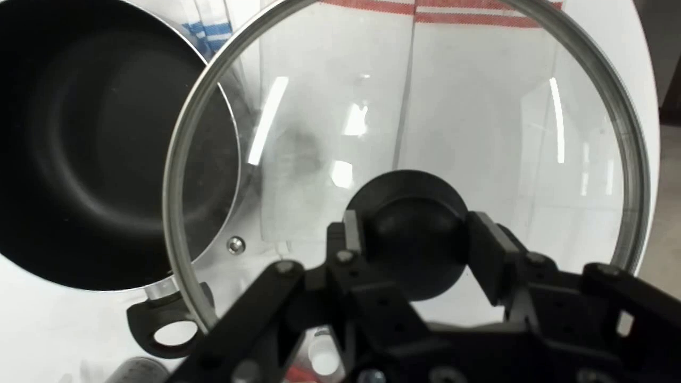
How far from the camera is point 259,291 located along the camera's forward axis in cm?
10.8

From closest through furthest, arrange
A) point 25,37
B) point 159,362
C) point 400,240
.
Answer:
point 400,240
point 25,37
point 159,362

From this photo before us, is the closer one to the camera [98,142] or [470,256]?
[470,256]

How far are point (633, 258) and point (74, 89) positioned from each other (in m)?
0.485

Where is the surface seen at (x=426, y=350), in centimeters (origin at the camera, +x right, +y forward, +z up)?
(1.7, 8.0, -3.2)

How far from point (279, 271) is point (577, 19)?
16.32 inches

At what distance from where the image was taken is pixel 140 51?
39.2 centimetres

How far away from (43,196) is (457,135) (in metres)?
0.428

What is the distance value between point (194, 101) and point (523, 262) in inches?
6.47

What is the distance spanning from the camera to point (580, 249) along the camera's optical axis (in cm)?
43.9

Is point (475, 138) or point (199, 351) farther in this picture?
point (475, 138)

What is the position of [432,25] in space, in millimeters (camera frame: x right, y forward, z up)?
(89, 383, 164)

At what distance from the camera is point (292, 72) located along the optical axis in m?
0.392

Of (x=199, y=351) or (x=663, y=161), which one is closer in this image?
(x=199, y=351)

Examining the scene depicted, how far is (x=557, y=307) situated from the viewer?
3.78 inches

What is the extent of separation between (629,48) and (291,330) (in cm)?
44.9

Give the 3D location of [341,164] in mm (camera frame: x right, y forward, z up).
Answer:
(1, 416, 30)

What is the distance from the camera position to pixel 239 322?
0.319 feet

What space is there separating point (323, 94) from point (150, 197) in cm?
21.9

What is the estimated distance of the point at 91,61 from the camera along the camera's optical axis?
1.285 ft

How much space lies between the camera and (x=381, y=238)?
0.160 m

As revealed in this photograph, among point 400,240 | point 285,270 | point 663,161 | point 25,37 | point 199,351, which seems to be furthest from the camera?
point 663,161

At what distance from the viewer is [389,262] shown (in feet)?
0.525
